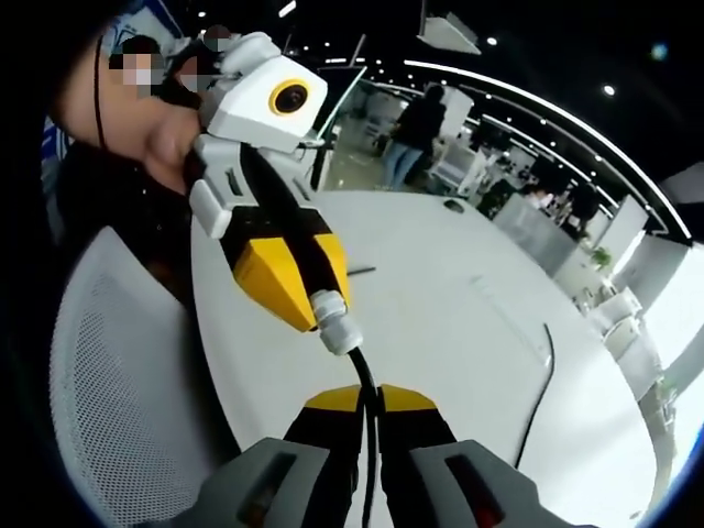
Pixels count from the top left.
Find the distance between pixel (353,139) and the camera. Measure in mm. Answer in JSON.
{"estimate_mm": 4230}
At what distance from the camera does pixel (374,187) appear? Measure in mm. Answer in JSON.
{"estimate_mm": 2807}
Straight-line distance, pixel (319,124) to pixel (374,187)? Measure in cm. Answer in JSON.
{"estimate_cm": 241.9}
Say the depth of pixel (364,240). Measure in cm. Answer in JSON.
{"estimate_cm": 53.1}
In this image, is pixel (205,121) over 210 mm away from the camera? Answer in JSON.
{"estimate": false}
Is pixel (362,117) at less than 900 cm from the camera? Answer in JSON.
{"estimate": true}
